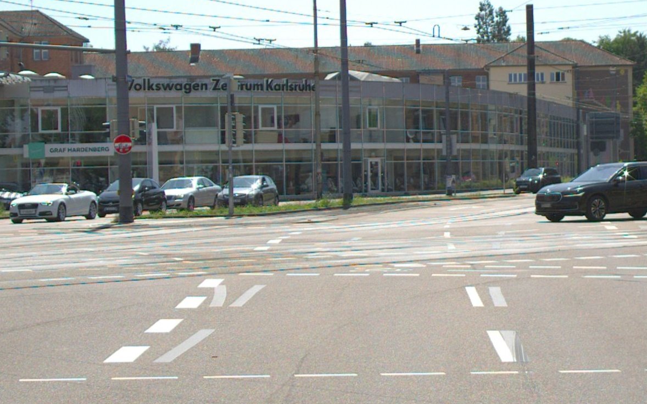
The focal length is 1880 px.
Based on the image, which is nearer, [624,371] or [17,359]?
[624,371]

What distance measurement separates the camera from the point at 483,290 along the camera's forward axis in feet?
77.8

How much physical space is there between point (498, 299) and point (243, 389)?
925 cm

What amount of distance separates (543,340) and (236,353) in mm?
3057

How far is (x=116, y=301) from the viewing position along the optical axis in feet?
74.6

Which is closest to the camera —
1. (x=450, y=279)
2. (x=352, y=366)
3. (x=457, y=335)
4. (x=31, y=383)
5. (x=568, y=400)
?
(x=568, y=400)

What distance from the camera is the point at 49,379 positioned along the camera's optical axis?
14.7 metres

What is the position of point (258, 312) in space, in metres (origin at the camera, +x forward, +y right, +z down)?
(20.95, -0.72, 1.22)

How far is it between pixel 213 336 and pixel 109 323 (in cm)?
187

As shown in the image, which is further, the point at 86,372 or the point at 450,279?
the point at 450,279

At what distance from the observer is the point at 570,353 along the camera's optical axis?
54.5ft

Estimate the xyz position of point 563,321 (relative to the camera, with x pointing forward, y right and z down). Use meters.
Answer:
(19.69, 2.52, 1.25)

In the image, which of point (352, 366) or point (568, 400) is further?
point (352, 366)

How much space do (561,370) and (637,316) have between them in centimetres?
543

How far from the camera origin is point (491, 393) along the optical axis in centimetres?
1356

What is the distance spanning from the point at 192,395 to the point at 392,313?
7.45 meters

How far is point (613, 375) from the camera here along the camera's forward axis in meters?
14.6

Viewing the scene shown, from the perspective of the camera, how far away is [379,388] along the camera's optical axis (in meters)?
13.9

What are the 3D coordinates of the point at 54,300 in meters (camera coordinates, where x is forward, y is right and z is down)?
(22.63, -3.22, 1.18)

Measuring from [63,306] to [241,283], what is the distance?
376 cm

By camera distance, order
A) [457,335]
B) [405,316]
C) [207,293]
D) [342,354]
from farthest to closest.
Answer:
1. [207,293]
2. [405,316]
3. [457,335]
4. [342,354]

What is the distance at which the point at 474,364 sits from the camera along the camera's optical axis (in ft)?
51.4

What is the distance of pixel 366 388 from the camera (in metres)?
13.9
